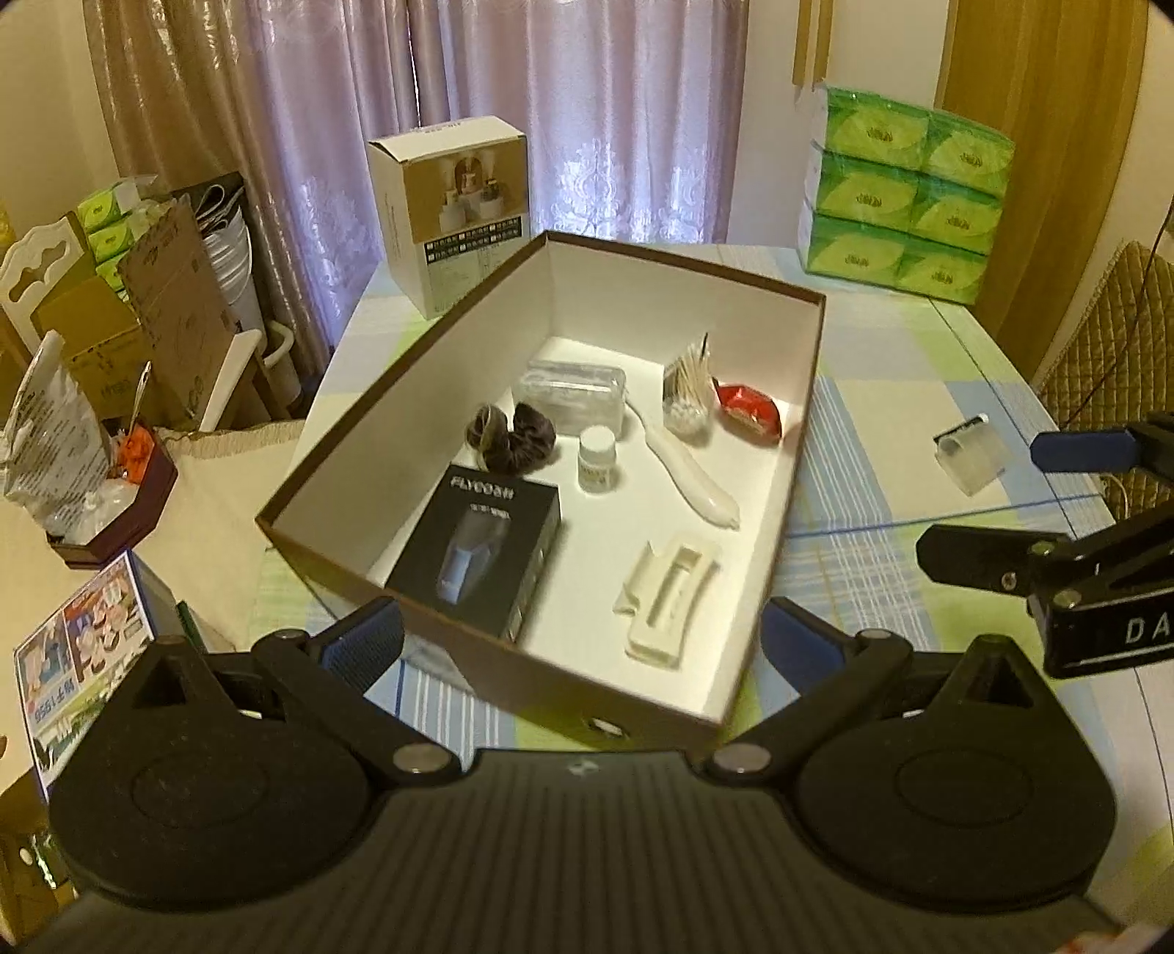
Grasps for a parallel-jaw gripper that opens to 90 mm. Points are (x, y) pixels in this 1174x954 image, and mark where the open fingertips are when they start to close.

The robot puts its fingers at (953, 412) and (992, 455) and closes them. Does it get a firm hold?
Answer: Yes

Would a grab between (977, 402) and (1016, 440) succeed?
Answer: No

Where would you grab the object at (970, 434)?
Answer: [[955, 420], [981, 449]]

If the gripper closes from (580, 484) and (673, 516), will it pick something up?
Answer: No

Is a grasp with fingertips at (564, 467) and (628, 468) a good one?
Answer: Yes

